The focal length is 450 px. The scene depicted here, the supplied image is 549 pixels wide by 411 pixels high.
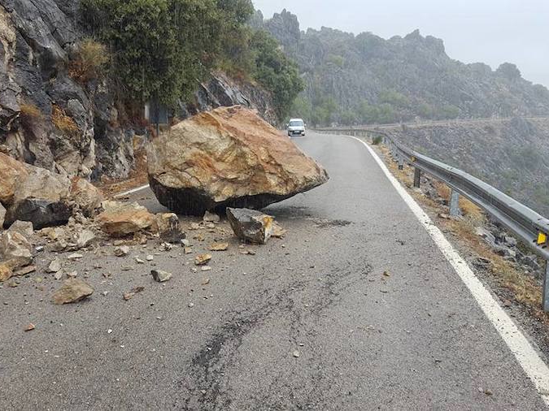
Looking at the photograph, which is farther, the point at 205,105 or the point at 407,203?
the point at 205,105

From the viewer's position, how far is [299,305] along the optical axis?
4013 mm

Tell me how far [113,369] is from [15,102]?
8064 millimetres

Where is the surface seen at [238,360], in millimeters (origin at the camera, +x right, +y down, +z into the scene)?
(-249, 1067, 3080)

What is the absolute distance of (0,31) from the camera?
371 inches

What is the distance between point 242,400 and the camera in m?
2.65

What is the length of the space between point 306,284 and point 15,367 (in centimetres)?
263

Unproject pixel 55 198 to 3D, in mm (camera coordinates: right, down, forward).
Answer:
(-3468, -109, 6866)

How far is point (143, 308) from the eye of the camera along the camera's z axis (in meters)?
3.87

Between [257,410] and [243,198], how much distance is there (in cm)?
489

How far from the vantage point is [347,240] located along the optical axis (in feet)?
20.2

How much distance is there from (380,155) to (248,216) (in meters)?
16.8

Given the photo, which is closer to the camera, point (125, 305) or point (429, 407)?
point (429, 407)

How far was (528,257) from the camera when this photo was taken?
780cm

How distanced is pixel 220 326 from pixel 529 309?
8.83ft

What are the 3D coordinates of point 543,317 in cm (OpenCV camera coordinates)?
(222, 93, 391)

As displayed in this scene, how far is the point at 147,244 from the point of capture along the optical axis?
577cm

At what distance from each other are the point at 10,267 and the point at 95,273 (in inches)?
35.8

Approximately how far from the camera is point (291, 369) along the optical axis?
298 centimetres

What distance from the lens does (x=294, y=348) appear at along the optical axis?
3254 millimetres

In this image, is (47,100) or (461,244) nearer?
(461,244)

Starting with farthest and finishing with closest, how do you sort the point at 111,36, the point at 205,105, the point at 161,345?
the point at 205,105 → the point at 111,36 → the point at 161,345

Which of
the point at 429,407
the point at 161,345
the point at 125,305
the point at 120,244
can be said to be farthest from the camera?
the point at 120,244
